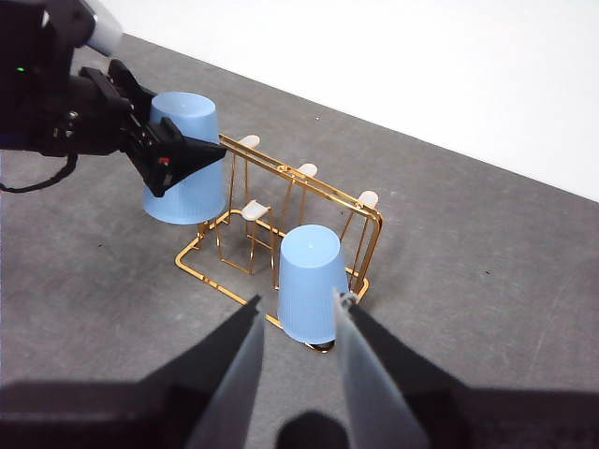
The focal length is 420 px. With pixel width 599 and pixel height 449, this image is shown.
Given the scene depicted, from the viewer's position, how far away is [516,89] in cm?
68.8

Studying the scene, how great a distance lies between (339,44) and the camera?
77.4 cm

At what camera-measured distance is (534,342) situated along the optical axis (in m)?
0.524

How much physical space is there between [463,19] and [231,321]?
2.290 ft

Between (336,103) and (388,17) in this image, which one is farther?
(336,103)

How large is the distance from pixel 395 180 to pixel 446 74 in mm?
202

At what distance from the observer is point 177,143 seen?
1.133ft

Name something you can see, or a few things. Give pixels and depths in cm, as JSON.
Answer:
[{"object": "rack", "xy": [308, 181], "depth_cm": 42.2}]

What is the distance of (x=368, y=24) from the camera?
72.8cm

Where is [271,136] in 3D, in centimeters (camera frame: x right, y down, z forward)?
(-6.3, -15.7, 75.9)

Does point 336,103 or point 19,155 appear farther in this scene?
point 336,103

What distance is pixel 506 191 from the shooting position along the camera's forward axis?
73.8 cm

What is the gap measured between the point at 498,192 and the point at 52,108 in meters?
0.670

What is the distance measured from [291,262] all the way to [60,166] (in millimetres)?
450

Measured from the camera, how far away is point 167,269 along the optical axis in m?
0.528

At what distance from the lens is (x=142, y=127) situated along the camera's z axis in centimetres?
34.5

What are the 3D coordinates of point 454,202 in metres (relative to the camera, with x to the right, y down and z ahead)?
(0.242, -0.034, 0.695)

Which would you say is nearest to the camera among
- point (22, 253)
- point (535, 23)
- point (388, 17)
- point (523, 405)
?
point (523, 405)
